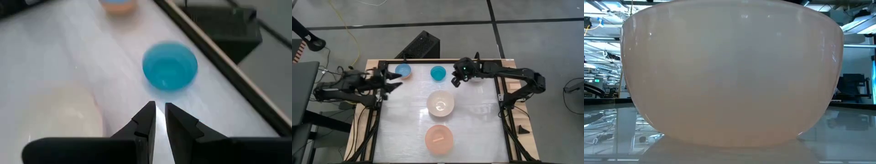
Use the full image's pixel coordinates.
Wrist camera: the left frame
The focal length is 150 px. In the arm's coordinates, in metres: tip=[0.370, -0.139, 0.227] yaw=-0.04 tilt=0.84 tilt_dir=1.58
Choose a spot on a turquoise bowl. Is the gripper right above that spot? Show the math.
Turquoise bowl: pixel (170, 66)
Going straight down, the gripper lands at: (157, 140)
Gap right in the picture: about 0.035 m
Gap up in the picture: about 0.169 m
Picture right, in the arm's axes = (cos(yaw), sin(yaw)) = (cos(-0.04), sin(-0.04)) = (0.999, -0.040)
Picture up, in the arm's axes = (-sin(yaw), cos(yaw)) = (0.040, 0.999)
Move = gap right * picture right + gap up * picture up = 0.035 * (0.999, -0.040) + 0.169 * (0.040, 0.999) = (0.042, 0.167) m
New position = tip + move = (0.370, -0.139) + (0.042, 0.167) = (0.412, 0.028) m
Distance to move = sqrt(0.042^2 + 0.167^2) = 0.172 m
Lined up (within 0.02 m)? 0.172 >= 0.02, so no
